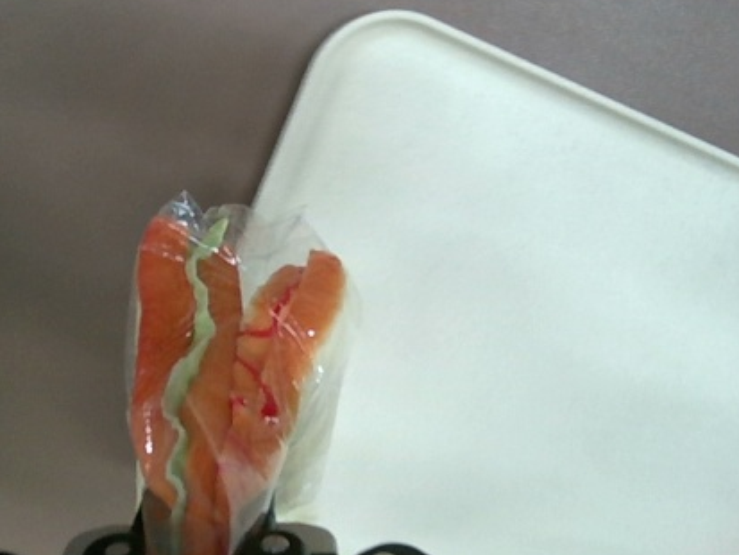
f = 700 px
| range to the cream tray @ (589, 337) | 31 cm |
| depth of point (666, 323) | 31 cm |
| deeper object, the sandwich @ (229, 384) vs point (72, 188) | point (72, 188) |
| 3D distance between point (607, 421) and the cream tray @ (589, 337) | 4 cm |
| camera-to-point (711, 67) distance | 28 cm |
